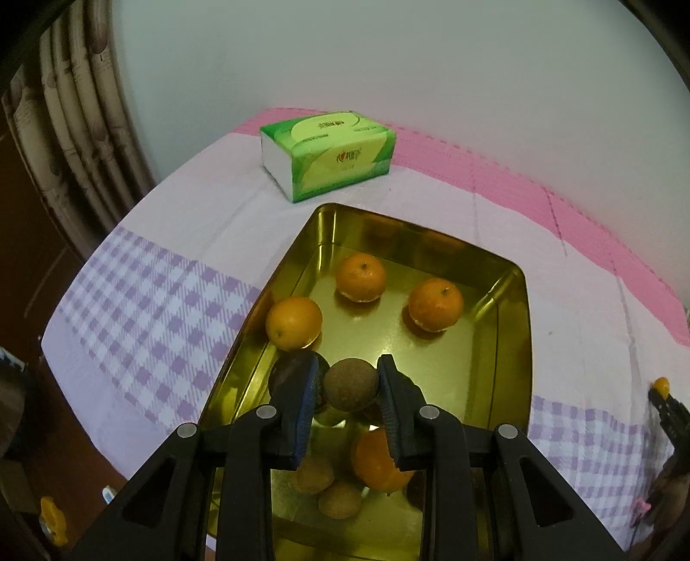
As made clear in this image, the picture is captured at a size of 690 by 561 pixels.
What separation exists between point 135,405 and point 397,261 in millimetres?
254

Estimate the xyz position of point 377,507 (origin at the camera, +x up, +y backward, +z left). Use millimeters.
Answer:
(-137, -128, -20)

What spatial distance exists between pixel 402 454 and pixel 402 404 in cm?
2.0

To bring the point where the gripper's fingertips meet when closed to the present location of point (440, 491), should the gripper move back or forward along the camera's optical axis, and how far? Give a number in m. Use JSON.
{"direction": "back", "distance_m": 0.086}

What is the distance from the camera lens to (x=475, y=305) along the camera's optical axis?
0.702 ft

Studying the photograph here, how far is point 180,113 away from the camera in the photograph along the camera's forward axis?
0.51 meters

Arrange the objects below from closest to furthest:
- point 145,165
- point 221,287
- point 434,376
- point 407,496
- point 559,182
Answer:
1. point 407,496
2. point 434,376
3. point 221,287
4. point 559,182
5. point 145,165

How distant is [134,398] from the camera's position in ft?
0.48

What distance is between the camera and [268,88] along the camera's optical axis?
41.3 cm

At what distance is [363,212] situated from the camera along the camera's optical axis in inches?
7.75

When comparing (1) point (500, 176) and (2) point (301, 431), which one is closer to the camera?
(2) point (301, 431)

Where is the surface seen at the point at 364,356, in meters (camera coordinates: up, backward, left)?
(-0.045, -0.185, -0.013)

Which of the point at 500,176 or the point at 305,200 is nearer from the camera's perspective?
the point at 305,200

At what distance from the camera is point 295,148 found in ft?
0.74

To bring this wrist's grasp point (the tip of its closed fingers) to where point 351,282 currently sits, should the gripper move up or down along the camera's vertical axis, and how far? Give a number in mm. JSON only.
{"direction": "up", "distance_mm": 42}

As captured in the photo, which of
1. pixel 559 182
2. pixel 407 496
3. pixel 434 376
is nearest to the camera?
pixel 407 496

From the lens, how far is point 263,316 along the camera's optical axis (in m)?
0.16

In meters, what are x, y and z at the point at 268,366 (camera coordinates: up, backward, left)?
(-0.051, -0.171, 0.053)

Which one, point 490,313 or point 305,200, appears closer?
point 490,313

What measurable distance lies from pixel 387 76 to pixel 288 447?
1.629ft

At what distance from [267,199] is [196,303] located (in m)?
0.14

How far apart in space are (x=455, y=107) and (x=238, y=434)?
492 millimetres

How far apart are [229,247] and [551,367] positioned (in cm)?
32.3

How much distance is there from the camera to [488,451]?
60 millimetres

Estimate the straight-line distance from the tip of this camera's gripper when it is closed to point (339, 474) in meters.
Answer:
0.08

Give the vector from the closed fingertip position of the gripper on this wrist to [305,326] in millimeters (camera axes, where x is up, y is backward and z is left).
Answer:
(14, -32, 25)

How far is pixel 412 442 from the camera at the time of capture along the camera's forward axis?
67mm
